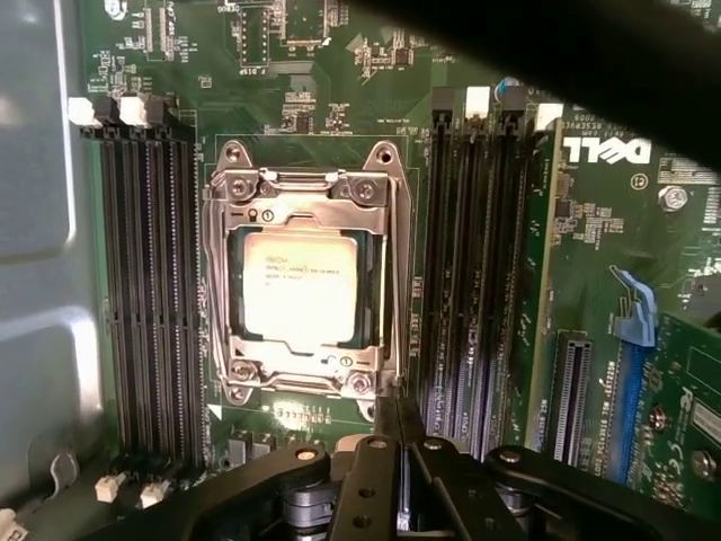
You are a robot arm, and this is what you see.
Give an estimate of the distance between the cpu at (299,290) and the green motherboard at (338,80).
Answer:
~74 mm
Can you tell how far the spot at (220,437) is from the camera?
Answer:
~183 mm
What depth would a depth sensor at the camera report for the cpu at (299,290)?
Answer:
~158 mm
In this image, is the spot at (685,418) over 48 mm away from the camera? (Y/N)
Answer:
Y
